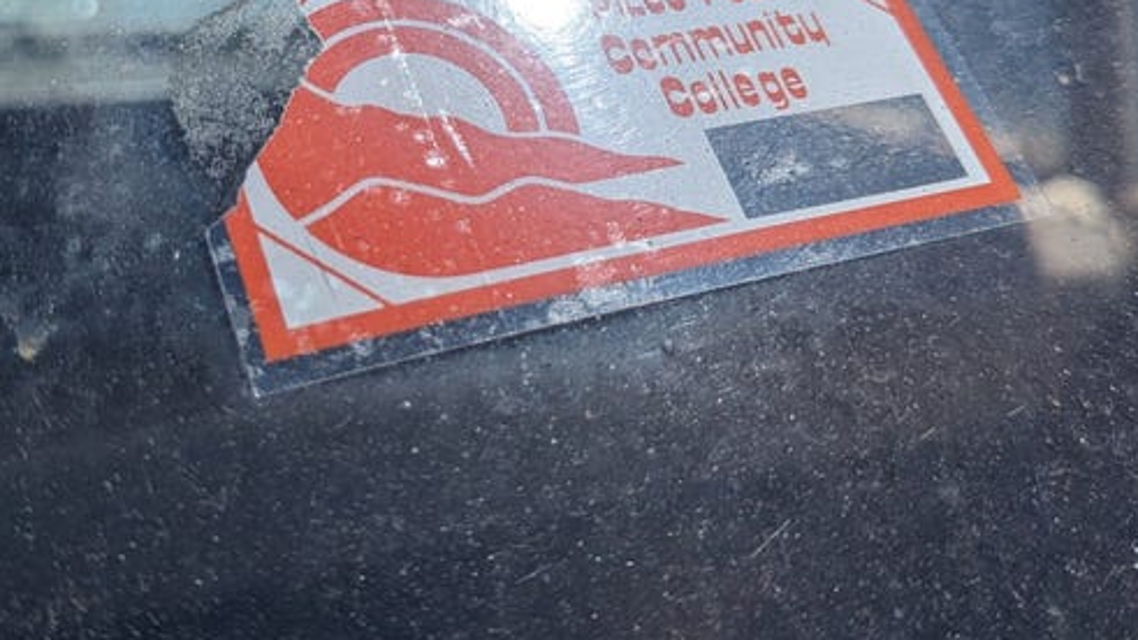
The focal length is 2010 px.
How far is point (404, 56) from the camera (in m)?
0.270
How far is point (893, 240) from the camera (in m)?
0.272
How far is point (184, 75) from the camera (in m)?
0.265
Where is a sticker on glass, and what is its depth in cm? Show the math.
Position in the image: (592, 140)
Endpoints: (223, 223), (946, 56)
Apparent span = sqrt((946 - 223)**2 + (223 - 56)**2) = 742 px
Real span ~ 10.0 cm
Distance = focal length * real span / apparent span = 2010 * 10.0 / 742 = 27.1 cm
